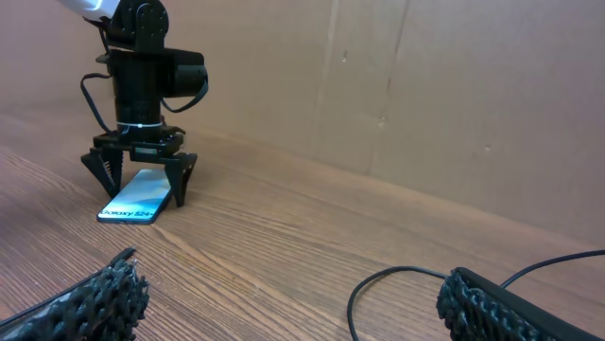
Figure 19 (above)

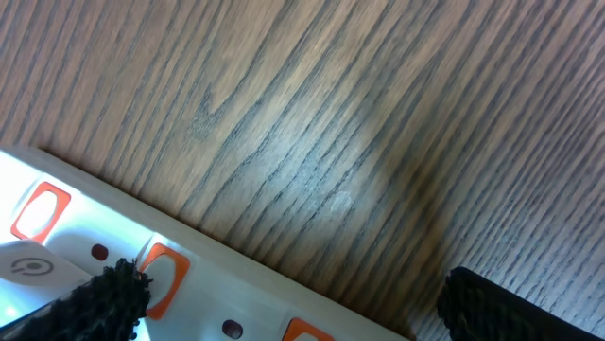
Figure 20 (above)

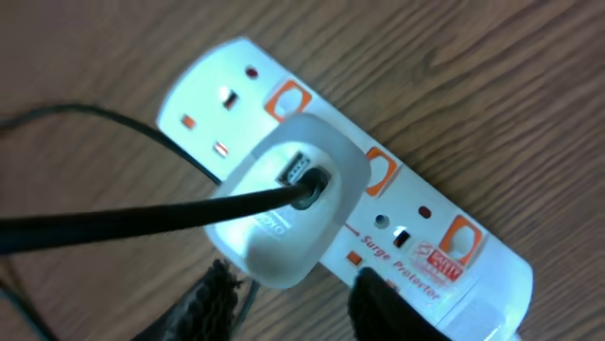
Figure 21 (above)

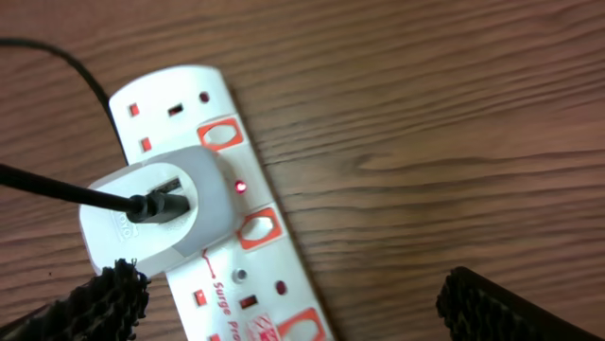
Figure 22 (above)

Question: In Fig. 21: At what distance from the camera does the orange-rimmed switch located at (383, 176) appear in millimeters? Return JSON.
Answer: {"answer_mm": 150}

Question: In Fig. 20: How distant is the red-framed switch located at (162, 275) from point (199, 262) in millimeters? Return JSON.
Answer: {"answer_mm": 14}

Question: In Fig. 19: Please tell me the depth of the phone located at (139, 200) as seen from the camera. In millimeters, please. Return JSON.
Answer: {"answer_mm": 454}

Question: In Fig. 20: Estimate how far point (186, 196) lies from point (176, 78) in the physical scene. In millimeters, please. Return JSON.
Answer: {"answer_mm": 49}

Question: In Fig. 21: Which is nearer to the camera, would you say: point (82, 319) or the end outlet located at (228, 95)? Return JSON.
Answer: {"answer": "end outlet located at (228, 95)"}

